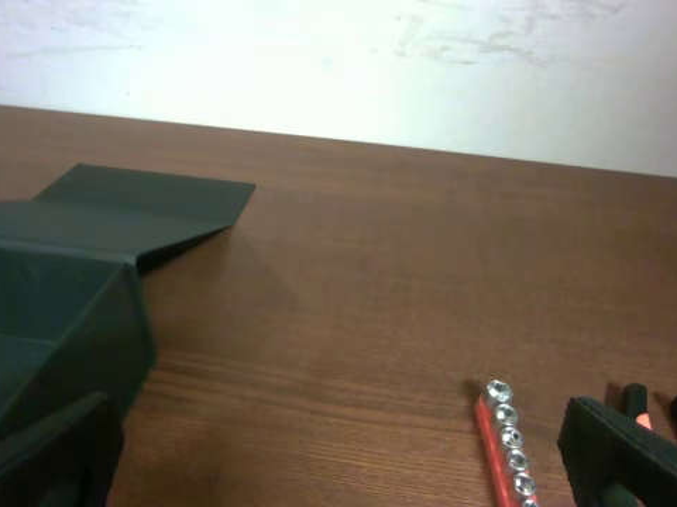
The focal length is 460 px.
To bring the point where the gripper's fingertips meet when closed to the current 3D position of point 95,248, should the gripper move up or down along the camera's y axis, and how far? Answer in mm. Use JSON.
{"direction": "up", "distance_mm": 37}

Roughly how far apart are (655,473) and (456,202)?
445 millimetres

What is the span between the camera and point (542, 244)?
17.33 inches

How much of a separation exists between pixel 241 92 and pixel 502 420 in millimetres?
499

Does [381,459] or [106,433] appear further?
[381,459]

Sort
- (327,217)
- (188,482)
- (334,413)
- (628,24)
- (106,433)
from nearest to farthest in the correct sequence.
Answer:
(106,433) → (188,482) → (334,413) → (327,217) → (628,24)

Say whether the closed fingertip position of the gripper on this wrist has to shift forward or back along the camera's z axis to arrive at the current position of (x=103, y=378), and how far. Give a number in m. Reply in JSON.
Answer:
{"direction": "forward", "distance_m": 0.144}

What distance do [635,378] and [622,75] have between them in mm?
375

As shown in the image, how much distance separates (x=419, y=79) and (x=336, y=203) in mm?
203

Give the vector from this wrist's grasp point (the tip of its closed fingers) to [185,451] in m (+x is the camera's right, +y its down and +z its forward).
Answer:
(-0.085, 0.075, 0.157)

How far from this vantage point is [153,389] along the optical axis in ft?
0.925

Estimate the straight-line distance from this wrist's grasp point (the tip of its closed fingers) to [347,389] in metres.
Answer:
0.203

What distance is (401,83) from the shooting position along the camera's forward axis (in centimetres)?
55.8

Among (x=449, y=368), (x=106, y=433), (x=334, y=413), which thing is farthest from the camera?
(x=449, y=368)

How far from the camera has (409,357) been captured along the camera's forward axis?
316 mm

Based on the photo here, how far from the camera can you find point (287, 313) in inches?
13.50

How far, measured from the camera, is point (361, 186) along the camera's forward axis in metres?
0.509

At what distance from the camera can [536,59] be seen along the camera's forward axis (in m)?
0.521

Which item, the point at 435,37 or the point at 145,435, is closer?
the point at 145,435

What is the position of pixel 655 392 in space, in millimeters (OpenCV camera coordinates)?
(214, 94, 305)

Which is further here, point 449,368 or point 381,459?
point 449,368

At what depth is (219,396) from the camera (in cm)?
28.1

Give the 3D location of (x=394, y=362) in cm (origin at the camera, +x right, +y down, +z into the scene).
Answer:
(3.8, 7.4, 31.2)

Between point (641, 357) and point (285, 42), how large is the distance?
485mm

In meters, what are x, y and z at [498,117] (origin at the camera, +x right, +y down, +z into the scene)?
(0.200, -0.170, 0.567)

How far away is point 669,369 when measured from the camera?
1.058 ft

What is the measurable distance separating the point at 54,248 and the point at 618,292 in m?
0.424
